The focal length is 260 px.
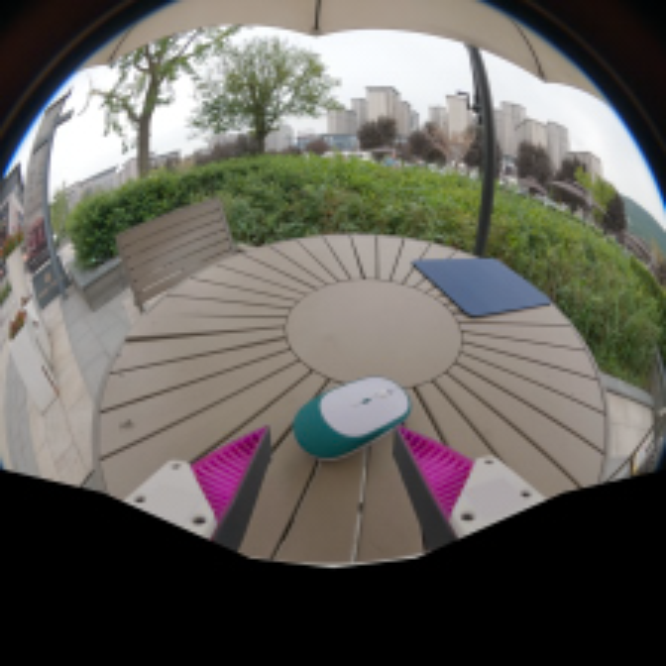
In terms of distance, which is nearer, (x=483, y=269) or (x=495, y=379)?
(x=495, y=379)

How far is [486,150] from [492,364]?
2.725 ft

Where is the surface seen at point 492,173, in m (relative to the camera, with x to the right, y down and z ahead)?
(0.551, -0.550, 0.645)

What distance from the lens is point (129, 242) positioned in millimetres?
662

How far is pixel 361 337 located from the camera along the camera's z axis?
1.035 feet

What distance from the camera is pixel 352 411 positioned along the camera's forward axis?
19.8cm

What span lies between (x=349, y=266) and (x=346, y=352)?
0.241 m

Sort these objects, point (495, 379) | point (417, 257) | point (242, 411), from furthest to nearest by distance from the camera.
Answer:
1. point (417, 257)
2. point (495, 379)
3. point (242, 411)

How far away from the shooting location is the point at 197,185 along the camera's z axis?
271.7 centimetres

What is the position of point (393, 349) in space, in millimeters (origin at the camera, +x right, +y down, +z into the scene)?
(70, 20, 297)

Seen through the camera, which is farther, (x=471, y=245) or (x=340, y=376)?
(x=471, y=245)

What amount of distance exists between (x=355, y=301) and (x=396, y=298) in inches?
2.55

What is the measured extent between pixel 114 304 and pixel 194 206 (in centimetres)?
196.1

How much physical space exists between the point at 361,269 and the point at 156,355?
0.377 metres

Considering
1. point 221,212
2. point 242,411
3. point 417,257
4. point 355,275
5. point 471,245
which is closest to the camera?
point 242,411

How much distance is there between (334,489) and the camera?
17.2 cm

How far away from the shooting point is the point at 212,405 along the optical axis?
0.764 ft

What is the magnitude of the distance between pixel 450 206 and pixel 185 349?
167.1 cm

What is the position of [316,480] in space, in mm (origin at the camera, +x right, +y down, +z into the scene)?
(-13, 114, 178)

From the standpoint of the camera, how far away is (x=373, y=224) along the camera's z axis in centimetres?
173.9

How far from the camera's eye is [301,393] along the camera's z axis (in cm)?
24.7

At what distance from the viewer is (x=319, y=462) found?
0.191 m

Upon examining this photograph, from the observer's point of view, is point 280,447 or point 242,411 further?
point 242,411
